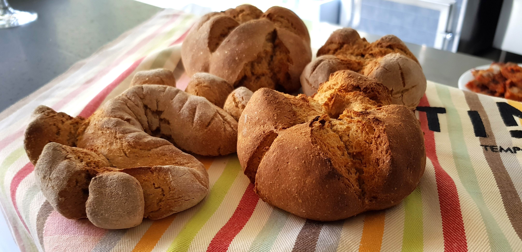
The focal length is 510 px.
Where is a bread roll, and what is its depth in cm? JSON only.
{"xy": [249, 47], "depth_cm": 52.2}
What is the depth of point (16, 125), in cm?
51.6
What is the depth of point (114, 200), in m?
0.358
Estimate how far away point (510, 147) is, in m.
0.462
